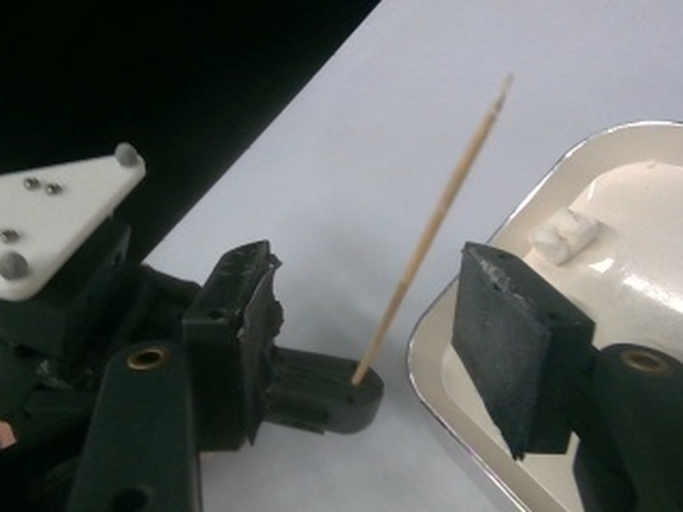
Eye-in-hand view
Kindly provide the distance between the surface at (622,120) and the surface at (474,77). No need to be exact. Roughly 108 millimetres in a straight line.
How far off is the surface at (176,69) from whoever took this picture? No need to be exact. Close to 587 millimetres.
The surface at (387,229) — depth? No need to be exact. 281 millimetres, roughly.
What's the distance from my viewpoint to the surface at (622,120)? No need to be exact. It's 227 millimetres away.
